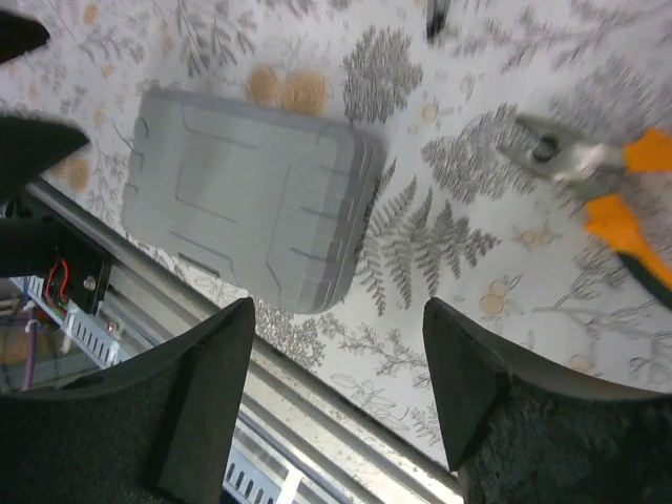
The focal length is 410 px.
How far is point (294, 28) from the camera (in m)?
0.298
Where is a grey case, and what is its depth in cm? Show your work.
Position in the image: (255, 193)
Endpoints: (223, 278), (268, 109)
Span in the image = sqrt((268 - 223)^2 + (278 - 109)^2) = 175 px
Physical span ≈ 11.4 cm
Distance = focal length * physical span / span in the image = 410 * 11.4 / 175 = 26.7 cm
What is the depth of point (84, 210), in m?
0.442
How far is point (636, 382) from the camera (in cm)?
20.7
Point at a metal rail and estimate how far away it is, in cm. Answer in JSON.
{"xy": [341, 457], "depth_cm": 29.3}
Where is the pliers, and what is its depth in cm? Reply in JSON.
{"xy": [565, 158], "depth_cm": 20.3}
